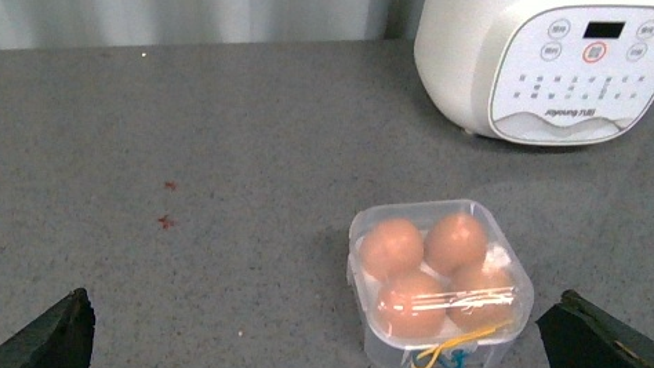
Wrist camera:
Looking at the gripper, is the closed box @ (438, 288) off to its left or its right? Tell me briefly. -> Right, as far as I can tell.
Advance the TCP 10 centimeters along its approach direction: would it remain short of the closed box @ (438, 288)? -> Yes.
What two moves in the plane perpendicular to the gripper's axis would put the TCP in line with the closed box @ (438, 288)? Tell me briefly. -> It's 9.3 centimeters to the right and 14.1 centimeters down.
